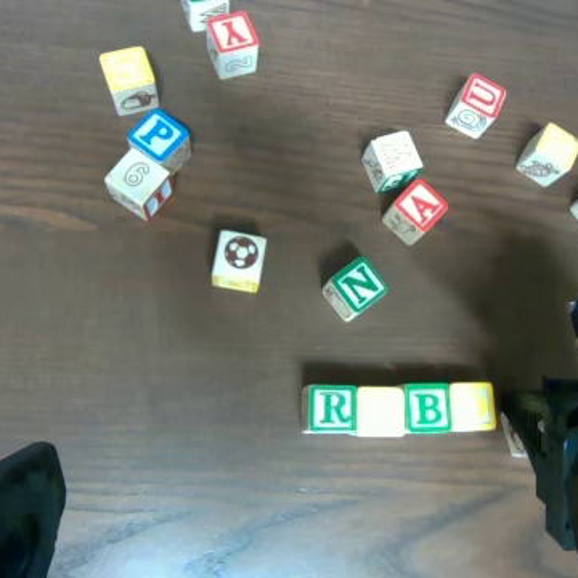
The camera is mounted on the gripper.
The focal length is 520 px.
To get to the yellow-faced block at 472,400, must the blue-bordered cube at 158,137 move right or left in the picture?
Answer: right
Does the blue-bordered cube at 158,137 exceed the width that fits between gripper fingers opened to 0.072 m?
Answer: no
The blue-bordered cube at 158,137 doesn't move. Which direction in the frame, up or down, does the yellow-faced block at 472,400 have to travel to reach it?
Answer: up
